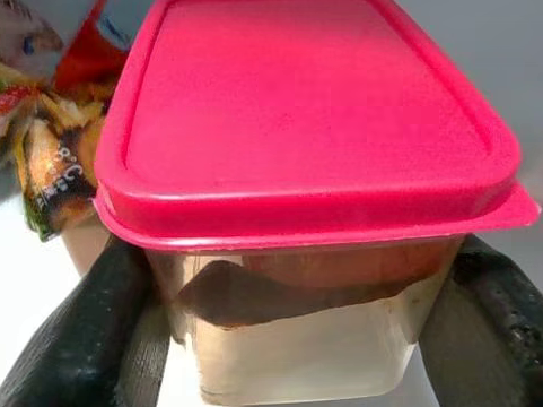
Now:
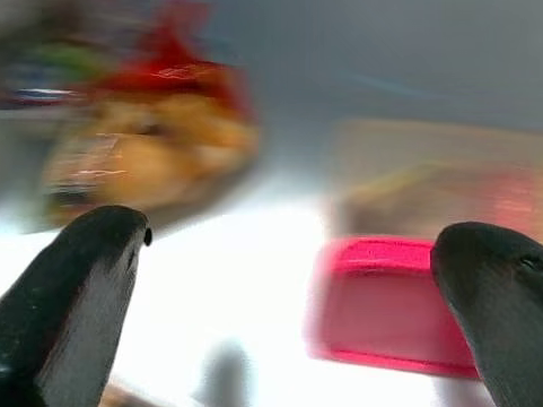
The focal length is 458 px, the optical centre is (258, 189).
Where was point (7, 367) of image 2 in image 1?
on the gripper
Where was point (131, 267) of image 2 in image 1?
on the gripper
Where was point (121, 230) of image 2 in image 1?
on the gripper
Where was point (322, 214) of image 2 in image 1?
hidden
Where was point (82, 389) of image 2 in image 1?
on the gripper
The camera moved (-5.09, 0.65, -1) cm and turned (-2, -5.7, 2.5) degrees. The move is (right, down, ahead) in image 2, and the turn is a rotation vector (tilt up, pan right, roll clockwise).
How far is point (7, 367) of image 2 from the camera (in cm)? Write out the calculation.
Same point in image 1: it moves with the camera, so can't triangulate
Estimated depth ≈ 5.5 cm
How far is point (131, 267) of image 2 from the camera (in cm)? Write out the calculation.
Same point in image 1: it moves with the camera, so can't triangulate
Estimated depth ≈ 9.1 cm
